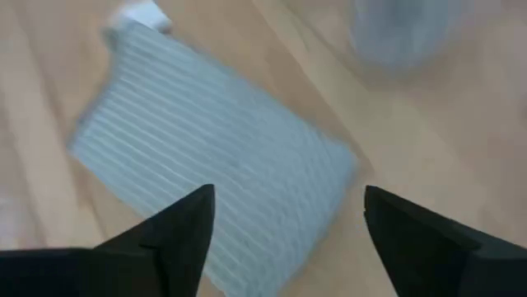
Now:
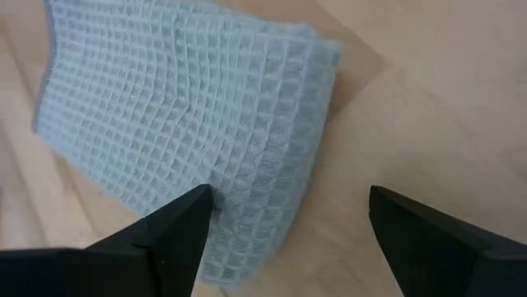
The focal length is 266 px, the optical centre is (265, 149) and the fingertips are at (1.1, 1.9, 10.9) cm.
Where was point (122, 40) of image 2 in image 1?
[187, 97]
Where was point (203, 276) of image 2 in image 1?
[229, 291]
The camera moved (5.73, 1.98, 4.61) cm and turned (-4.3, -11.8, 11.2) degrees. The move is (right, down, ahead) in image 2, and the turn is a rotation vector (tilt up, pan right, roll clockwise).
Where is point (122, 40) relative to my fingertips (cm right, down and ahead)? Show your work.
Match in image 1: (187, 97)
Lens distortion: small
Corrected for the turn = (187, 97) rotated by (4.3, 11.8, -11.2) degrees = (233, 89)
Shift in x = 233 - 122 = 111 px
Pixels from centre = 233 - 265 = -32 px
Depth = (focal length · move right - pixels from centre · move ahead) / shift = (266 · 5.73 - (-32) · 4.61) / 111 = (1524.18 - (-147.52)) / 111 = 1671.7 / 111 = 15.1 cm
Right of the camera = (x - centre x) · depth / focal length = (122 - 265) · 15.1 / 266 = -8.1 cm
Down from the camera = (y - centre y) · depth / focal length = (40 - 149) · 15.1 / 266 = -6.2 cm
From the fingertips = (right, down, depth) - fingertips = (-8.1, -6.2, 15.1) - (1.1, 1.9, 10.9) = (-9.2, -8.1, 4.2) cm
Between the fingers? no
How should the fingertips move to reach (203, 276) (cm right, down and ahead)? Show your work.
Match in image 1: (229, 291)
Lens distortion: small
Corrected for the turn = (229, 291) rotated by (4.3, 11.8, -11.2) degrees = (309, 266)
Shift in x = 309 - 203 = 106 px
Pixels from centre = 309 - 265 = 44 px
Depth = (focal length · move right - pixels from centre · move ahead) / shift = (266 · 5.73 - 44 · 4.61) / 106 = (1524.18 - 202.84) / 106 = 1321.34 / 106 = 12.5 cm
Right of the camera = (x - centre x) · depth / focal length = (203 - 265) · 12.5 / 266 = -2.9 cm
Down from the camera = (y - centre y) · depth / focal length = (276 - 149) · 12.5 / 266 = 6.0 cm
From the fingertips = (right, down, depth) - fingertips = (-2.9, 6.0, 12.5) - (1.1, 1.9, 10.9) = (-4.0, 4.1, 1.6) cm
Between the fingers? no
